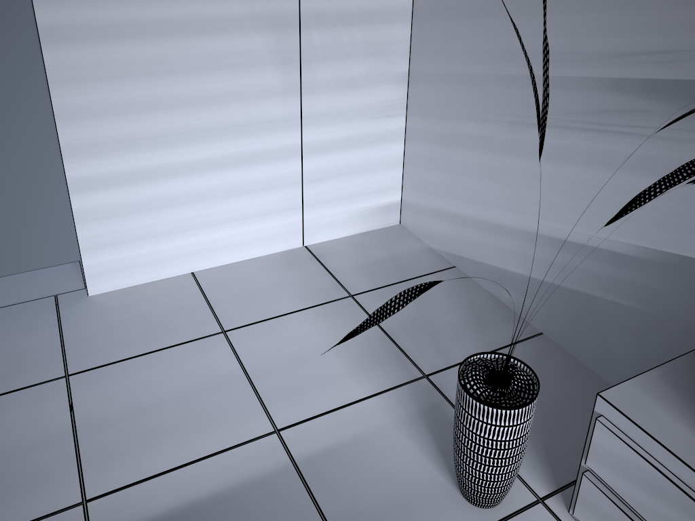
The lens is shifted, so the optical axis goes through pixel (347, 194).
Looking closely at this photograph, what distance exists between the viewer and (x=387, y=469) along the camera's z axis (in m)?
1.88

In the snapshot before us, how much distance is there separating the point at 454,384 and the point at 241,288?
1093 millimetres

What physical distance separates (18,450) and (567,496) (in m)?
1.73

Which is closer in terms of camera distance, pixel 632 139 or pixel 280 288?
pixel 632 139

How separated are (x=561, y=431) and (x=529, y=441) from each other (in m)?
0.13

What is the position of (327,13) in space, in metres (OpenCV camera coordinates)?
(-0.09, -0.83, 2.75)

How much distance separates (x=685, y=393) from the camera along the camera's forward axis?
5.15 feet

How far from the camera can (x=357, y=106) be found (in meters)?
3.01

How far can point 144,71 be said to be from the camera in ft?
8.11

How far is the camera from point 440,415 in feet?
6.86

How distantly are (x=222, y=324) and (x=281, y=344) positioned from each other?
29 cm

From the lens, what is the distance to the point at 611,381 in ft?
7.34

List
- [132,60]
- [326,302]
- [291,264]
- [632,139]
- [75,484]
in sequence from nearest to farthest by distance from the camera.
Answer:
[75,484], [632,139], [132,60], [326,302], [291,264]

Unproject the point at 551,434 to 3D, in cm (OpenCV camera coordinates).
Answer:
(69, 81, 202)

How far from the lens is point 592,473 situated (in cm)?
163

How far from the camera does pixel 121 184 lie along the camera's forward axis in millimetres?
2600

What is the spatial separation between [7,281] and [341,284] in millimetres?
1574

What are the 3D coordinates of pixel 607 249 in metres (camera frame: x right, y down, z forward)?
(0.93, 0.20, 2.15)

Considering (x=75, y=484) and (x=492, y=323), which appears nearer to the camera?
(x=75, y=484)

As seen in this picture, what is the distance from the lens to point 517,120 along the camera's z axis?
244 cm

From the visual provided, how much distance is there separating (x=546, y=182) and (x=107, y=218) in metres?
1.86

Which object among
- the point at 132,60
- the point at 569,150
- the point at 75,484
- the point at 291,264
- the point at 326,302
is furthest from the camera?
the point at 291,264

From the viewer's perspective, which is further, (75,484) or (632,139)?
(632,139)
